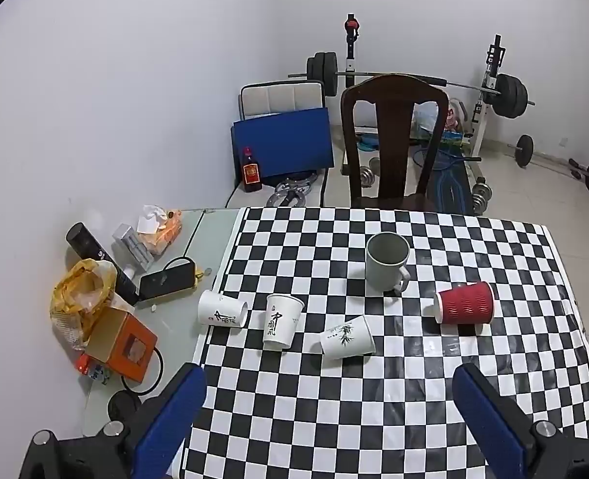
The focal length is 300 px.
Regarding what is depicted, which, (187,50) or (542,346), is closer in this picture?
(542,346)

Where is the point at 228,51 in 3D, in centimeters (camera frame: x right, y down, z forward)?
(-32.6, -88.0, 117.2)

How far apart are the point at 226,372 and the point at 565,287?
877 mm

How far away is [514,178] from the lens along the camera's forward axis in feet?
6.563

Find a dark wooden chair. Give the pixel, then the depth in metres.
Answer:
(394, 142), 1.155 metres

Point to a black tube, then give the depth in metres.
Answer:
[89, 242], 0.545 metres

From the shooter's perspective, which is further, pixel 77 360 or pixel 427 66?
pixel 427 66

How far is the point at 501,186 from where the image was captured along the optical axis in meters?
1.940

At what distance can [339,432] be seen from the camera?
0.448 m

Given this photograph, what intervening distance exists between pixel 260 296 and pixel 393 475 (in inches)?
18.44

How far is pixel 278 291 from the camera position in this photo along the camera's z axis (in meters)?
0.672

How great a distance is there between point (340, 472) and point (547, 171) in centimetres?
308.9

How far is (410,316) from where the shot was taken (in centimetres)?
58.1

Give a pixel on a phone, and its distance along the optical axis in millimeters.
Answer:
[165,281], 712 millimeters

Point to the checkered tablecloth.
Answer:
(374, 410)

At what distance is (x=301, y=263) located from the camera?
713 millimetres

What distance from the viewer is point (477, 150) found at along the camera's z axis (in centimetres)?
201.5

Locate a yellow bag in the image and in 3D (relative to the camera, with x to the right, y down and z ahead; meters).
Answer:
[82, 288], at (-0.453, 0.085, 0.510)

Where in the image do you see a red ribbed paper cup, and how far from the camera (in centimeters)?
(465, 304), 50.5 centimeters

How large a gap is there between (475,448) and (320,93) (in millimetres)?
1467

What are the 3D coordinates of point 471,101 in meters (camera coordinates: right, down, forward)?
(1.443, -1.237, 2.024)

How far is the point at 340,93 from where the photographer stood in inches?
84.30

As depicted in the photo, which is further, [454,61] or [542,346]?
[454,61]
